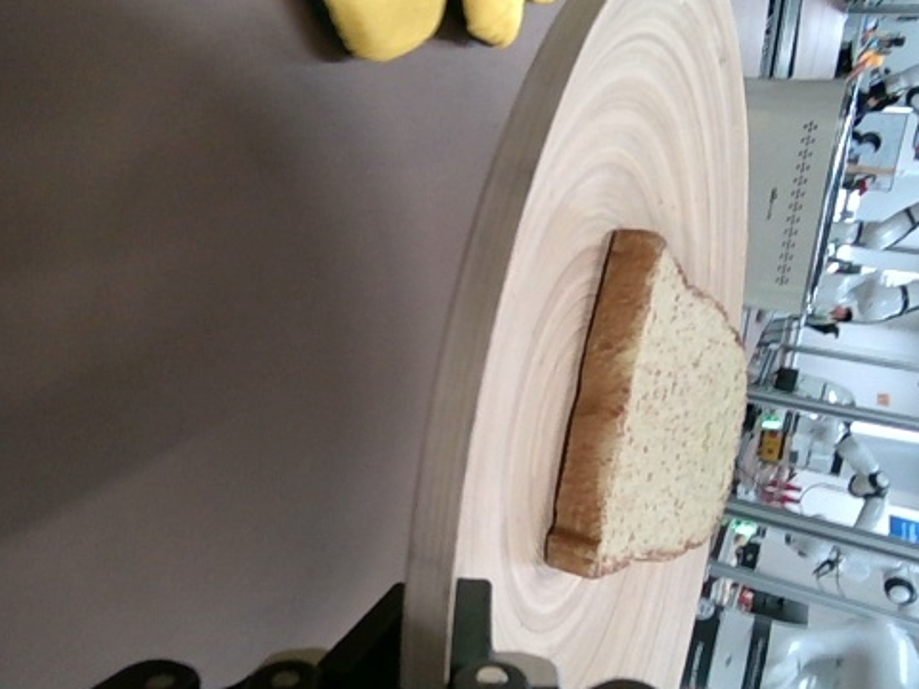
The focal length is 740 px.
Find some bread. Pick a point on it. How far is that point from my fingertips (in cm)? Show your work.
Where the fingertips would meet: at (430, 650), depth ≈ 16.4 cm
Bread: at (663, 408), depth ≈ 24.5 cm
Ahead = object depth − fingertip depth = 24.5 − 16.4 = 8.1 cm
Right of the fingertips ≈ 7.2 cm
Down from the fingertips ≈ -4.9 cm
Total distance = √(ahead² + right² + down²) = √(8.1² + 7.2² + (-4.9)²) = 11.9 cm
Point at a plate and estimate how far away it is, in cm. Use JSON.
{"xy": [625, 190], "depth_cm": 22.2}
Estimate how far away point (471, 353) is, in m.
0.127
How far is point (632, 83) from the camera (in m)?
0.200
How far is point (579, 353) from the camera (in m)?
0.226
